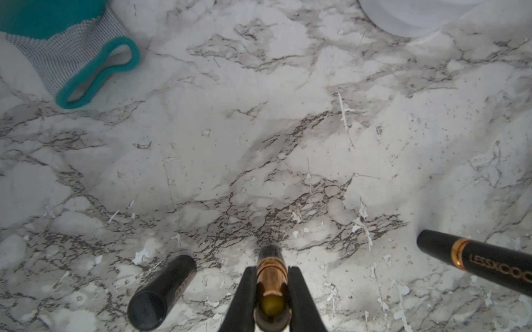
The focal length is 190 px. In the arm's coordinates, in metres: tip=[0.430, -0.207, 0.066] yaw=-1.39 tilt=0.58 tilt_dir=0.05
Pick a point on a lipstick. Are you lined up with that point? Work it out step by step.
Lipstick: pixel (272, 278)
Going straight down, the gripper lands at: (268, 274)
Error right in the image ≈ 0.001 m
Error up in the image ≈ 0.001 m
Image right, in the arm's axes = (cos(yaw), sin(yaw)) = (cos(-1.39), sin(-1.39)) = (0.180, -0.984)
Image up, in the arm's axes = (-sin(yaw), cos(yaw)) = (0.984, 0.180)
Move = error right × image right + error up × image up = 0.001 × (0.180, -0.984) + 0.001 × (0.984, 0.180) = (0.001, -0.001) m
Goal = tip + move = (0.430, -0.207) + (0.001, -0.001) = (0.431, -0.208) m
Length of the move = √(0.001² + (-0.001)²) = 0.001 m
Lined up (within 0.02 m)? 0.001 < 0.02, so yes
